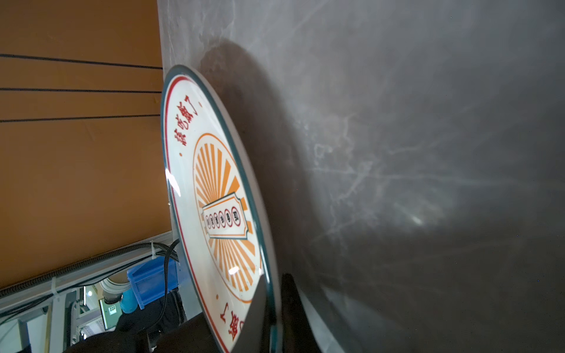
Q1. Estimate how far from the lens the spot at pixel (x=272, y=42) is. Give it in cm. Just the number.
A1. 8.0

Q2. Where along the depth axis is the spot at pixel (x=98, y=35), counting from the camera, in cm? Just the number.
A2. 24.4

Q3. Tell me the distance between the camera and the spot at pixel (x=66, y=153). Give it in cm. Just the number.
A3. 29.8

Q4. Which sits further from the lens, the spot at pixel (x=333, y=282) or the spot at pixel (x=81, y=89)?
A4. spot at pixel (x=81, y=89)

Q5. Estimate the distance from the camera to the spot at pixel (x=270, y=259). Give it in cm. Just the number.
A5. 7.3

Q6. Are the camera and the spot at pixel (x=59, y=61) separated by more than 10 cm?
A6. yes

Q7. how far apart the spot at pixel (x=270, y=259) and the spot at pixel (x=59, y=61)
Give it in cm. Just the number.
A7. 34.7

